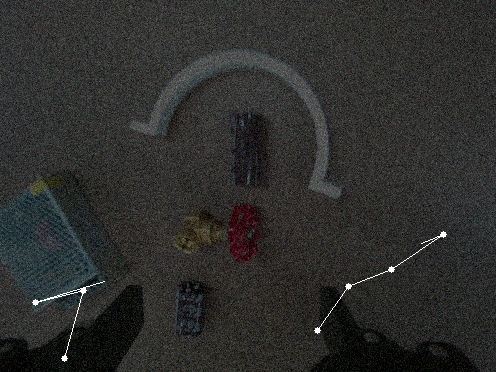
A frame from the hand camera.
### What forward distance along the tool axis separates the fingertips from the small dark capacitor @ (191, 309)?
Around 119 mm.

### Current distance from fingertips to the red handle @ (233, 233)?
Around 84 mm.

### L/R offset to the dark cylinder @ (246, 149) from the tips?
Right by 7 mm.

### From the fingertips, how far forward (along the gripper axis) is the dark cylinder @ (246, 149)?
Around 99 mm.

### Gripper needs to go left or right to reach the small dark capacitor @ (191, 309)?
Left.

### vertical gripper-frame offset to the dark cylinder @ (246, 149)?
Up by 87 mm.

